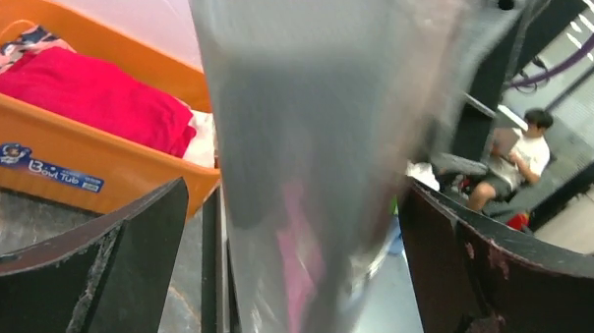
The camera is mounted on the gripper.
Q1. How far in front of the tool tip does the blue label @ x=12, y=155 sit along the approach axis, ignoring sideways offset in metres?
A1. 0.188 m

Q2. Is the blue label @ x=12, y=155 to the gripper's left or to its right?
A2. left

